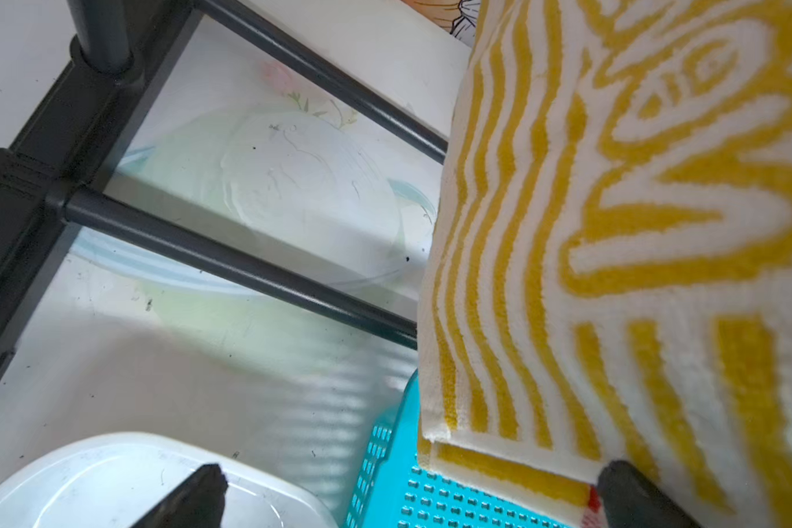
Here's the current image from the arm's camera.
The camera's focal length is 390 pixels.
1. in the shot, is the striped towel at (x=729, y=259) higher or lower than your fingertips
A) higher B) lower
A)
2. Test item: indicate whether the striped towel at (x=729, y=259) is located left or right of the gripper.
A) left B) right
B)
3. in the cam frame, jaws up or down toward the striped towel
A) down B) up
B)
